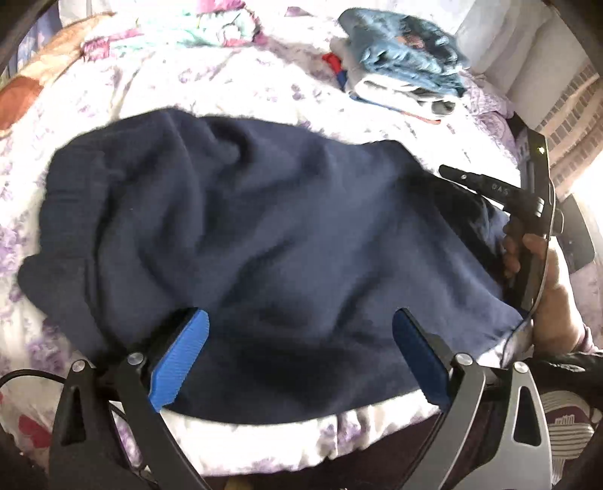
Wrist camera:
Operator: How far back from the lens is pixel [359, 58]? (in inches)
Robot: 9.7
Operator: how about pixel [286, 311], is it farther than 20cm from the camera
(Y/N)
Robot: N
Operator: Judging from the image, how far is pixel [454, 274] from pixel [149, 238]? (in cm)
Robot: 22.1
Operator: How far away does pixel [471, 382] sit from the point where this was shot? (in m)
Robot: 0.050
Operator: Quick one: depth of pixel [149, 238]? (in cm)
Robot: 9.4
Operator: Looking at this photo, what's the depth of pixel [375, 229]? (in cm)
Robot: 16.3
